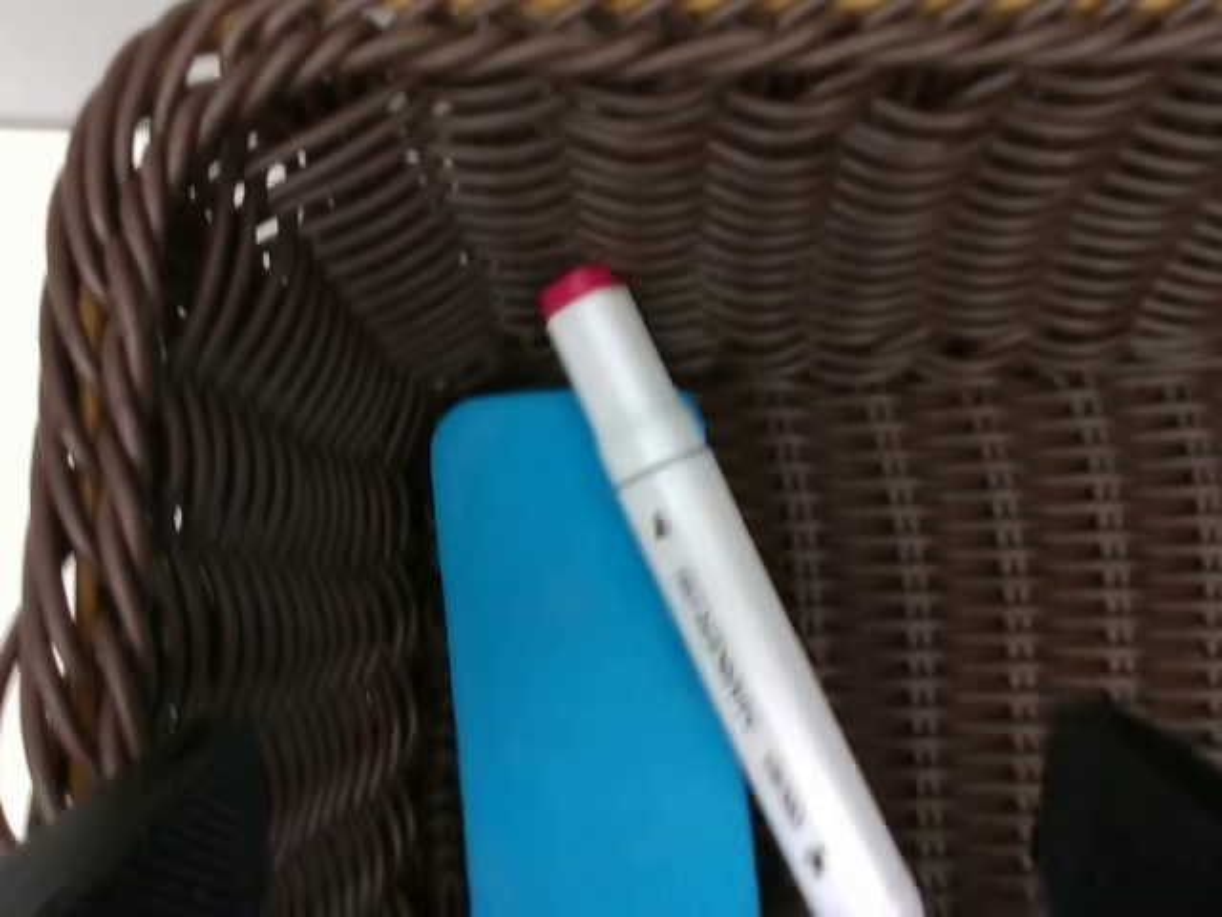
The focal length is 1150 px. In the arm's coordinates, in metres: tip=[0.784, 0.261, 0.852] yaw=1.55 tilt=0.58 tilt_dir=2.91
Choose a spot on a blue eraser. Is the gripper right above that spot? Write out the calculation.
Blue eraser: pixel (554, 707)
Going straight down, the gripper lands at: (554, 698)
Error right in the picture: about 0.000 m
Error up in the picture: about -0.002 m
Picture right, in the arm's axes = (cos(yaw), sin(yaw)) = (cos(1.55), sin(1.55)) = (0.021, 1.000)
Picture up, in the arm's axes = (-sin(yaw), cos(yaw)) = (-1.000, 0.021)
Move = error right * picture right + error up * picture up = 0.000 * (0.021, 1.000) + (-0.002) * (-1.000, 0.021) = (0.002, 0.000) m
New position = tip + move = (0.784, 0.261) + (0.002, 0.000) = (0.786, 0.261) m
Length of the move = sqrt(0.002^2 + 0.000^2) = 0.002 m
Lined up (within 0.02 m)? 0.002 < 0.02, so yes
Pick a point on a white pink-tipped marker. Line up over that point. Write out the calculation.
White pink-tipped marker: pixel (709, 595)
Going straight down, the gripper lands at: (554, 698)
Error right in the picture: about 0.030 m
Error up in the picture: about 0.021 m
Picture right, in the arm's axes = (cos(yaw), sin(yaw)) = (cos(1.55), sin(1.55)) = (0.021, 1.000)
Picture up, in the arm's axes = (-sin(yaw), cos(yaw)) = (-1.000, 0.021)
Move = error right * picture right + error up * picture up = 0.030 * (0.021, 1.000) + 0.021 * (-1.000, 0.021) = (-0.020, 0.030) m
New position = tip + move = (0.784, 0.261) + (-0.020, 0.030) = (0.764, 0.291) m
Length of the move = sqrt((-0.020)^2 + 0.030^2) = 0.036 m
Already lined up (within 0.02 m)? 0.036 >= 0.02, so no
